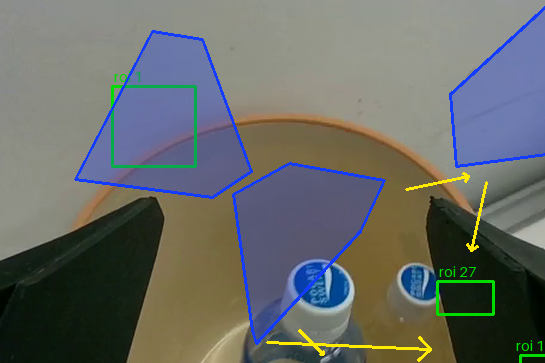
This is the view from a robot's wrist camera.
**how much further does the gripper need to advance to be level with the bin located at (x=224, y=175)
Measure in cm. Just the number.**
12.0

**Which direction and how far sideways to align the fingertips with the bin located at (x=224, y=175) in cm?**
left by 5.3

